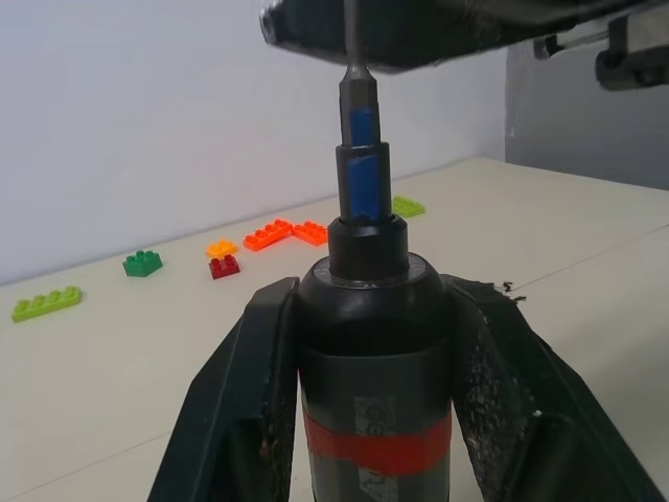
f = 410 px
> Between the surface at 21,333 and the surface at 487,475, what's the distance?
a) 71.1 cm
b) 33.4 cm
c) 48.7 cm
c
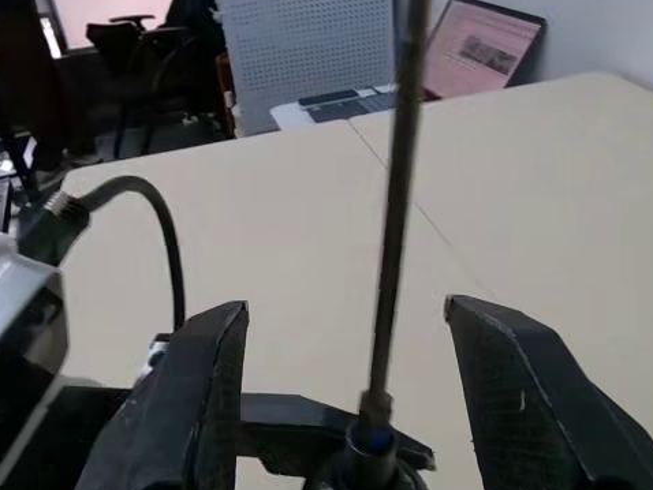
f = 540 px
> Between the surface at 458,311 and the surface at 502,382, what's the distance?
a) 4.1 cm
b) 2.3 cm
b
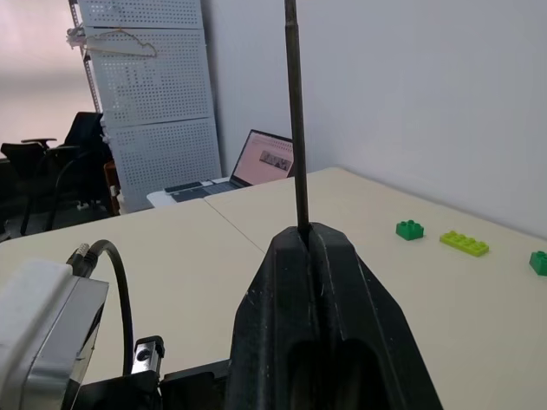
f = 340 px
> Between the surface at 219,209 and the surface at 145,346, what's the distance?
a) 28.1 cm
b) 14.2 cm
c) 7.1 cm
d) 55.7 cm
d
